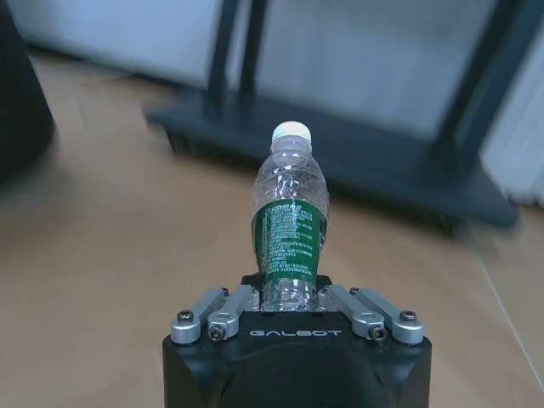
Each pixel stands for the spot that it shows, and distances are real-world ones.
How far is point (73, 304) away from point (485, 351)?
0.466 meters

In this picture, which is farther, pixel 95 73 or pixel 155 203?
pixel 95 73

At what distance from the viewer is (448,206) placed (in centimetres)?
51.5

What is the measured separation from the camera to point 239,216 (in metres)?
0.551

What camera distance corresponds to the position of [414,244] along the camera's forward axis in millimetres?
569

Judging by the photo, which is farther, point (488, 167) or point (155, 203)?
point (488, 167)

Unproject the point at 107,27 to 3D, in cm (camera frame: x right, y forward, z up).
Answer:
(-48.8, 100.4, 54.5)

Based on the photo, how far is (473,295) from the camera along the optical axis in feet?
1.576

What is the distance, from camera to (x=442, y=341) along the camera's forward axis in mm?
393

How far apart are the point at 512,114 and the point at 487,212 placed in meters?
0.342

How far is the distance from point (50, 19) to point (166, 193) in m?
0.893

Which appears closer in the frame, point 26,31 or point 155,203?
point 155,203

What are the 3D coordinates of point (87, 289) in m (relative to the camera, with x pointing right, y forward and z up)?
(-0.200, 0.366, -0.091)

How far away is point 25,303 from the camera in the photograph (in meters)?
0.335

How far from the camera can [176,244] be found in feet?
1.512

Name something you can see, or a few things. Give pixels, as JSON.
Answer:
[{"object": "bottle", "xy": [290, 226]}]

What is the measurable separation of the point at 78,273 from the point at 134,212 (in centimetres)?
13.9

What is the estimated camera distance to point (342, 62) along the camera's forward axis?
88.9cm
